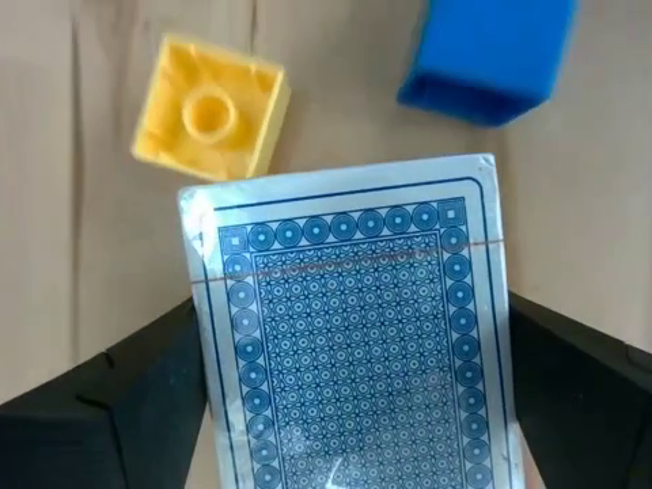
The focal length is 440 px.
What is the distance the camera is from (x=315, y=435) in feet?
0.301

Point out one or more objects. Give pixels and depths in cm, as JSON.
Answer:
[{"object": "blue block", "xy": [485, 55], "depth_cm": 9.8}, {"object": "blue-backed picture card", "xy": [356, 340], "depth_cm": 9.0}, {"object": "yellow block", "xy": [211, 125], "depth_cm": 11.2}]

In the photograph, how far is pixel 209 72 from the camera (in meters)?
0.109

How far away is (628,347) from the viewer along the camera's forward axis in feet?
0.248

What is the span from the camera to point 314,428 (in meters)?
0.092

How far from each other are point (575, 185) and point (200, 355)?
114 millimetres

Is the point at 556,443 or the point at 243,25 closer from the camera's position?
the point at 556,443

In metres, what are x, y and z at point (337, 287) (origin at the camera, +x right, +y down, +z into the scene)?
(0.002, 0.009, 0.089)

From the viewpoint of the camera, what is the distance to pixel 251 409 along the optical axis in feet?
0.296

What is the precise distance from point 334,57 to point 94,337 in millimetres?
112

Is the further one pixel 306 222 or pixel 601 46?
pixel 601 46

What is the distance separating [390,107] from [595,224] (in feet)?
0.228

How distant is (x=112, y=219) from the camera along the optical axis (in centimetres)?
13.4

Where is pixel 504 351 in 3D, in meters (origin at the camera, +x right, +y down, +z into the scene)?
(0.037, 0.022, 0.093)

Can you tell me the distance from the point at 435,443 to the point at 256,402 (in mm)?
38

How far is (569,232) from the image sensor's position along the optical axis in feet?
0.429

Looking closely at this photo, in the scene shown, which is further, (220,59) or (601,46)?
(601,46)

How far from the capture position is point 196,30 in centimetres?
13.1
